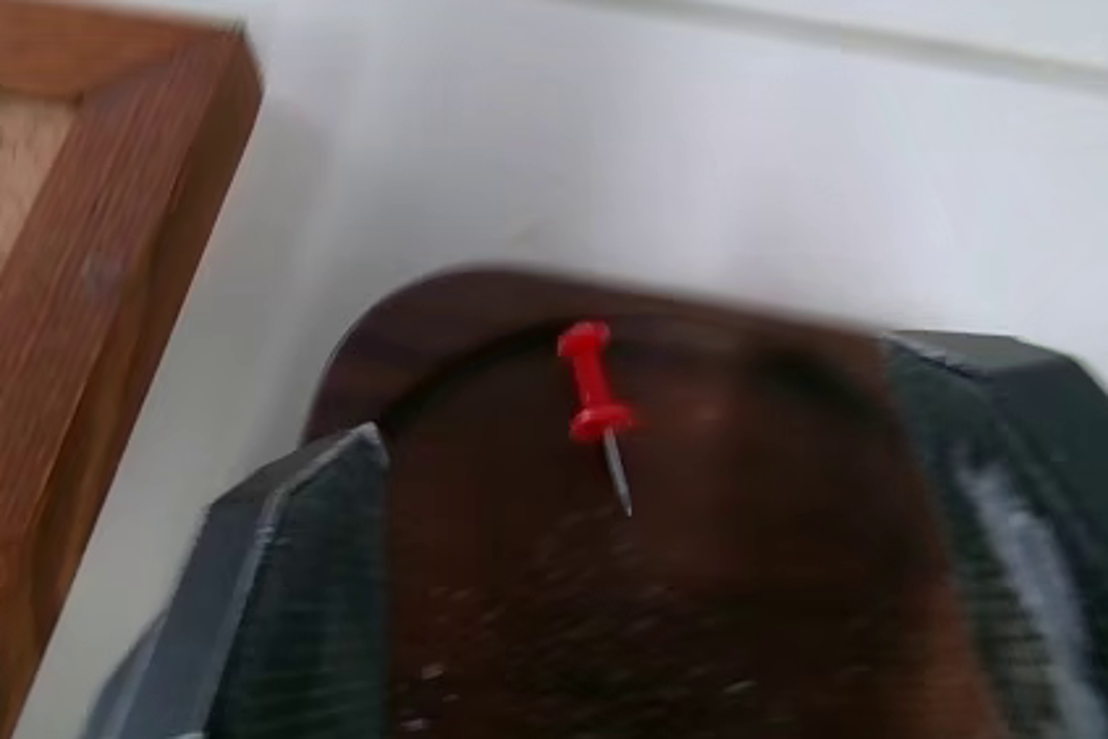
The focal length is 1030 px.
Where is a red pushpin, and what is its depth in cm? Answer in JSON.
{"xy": [593, 399], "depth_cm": 13.7}
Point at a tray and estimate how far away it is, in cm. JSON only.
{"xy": [637, 643], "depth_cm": 12.4}
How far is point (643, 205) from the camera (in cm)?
16.0
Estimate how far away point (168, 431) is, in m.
0.137
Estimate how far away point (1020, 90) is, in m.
0.176
